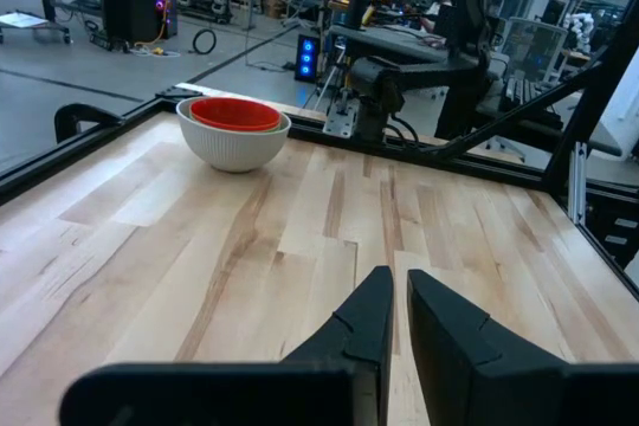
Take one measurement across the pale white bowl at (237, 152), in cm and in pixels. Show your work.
Real size ≈ 12.6 cm
Edges: (181, 128), (281, 147)
Size in pixels = √((281 − 181)² + (147 − 128)²) = 102 px
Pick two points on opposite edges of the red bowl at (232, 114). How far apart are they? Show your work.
Real size ≈ 12.1 cm
Edges: (190, 111), (280, 118)
Size in pixels = √((280 − 190)² + (118 − 111)²) = 90 px
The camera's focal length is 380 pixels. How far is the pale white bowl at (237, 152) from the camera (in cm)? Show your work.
Distance from the camera = focal length × real size ÷ size in pixels = 380 × 12.6 ÷ 102 = 46.9 cm
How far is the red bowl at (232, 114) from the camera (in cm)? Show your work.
Distance from the camera = focal length × real size ÷ size in pixels = 380 × 12.1 ÷ 90 = 51.1 cm
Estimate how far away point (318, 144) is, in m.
0.684
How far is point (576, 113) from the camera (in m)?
0.674
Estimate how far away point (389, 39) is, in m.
1.001
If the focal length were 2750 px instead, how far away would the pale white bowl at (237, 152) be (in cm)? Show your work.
Distance from the camera = focal length × real size ÷ size in pixels = 2750 × 12.6 ÷ 102 = 339.7 cm
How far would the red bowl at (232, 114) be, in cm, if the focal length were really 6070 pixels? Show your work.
Distance from the camera = focal length × real size ÷ size in pixels = 6070 × 12.1 ÷ 90 = 816.1 cm
